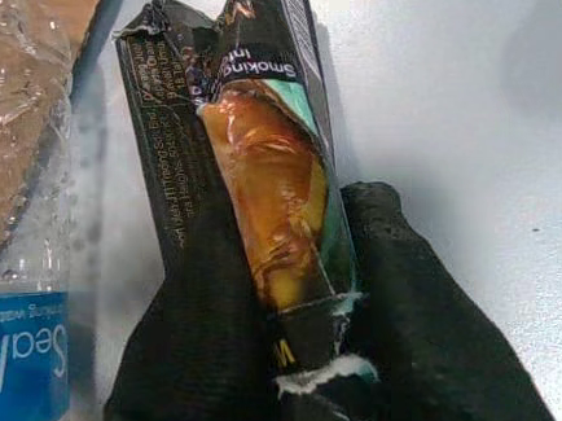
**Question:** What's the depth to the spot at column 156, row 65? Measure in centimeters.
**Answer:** 11.3 centimeters.

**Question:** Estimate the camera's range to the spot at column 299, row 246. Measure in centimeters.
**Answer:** 6.4 centimeters.

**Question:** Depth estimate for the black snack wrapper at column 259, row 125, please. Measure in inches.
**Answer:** 2.8 inches.

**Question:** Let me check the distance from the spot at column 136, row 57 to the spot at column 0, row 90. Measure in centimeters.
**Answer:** 3.1 centimeters.

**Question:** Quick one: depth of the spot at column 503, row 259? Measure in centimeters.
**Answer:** 9.7 centimeters.

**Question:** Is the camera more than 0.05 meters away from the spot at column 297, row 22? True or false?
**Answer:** True.

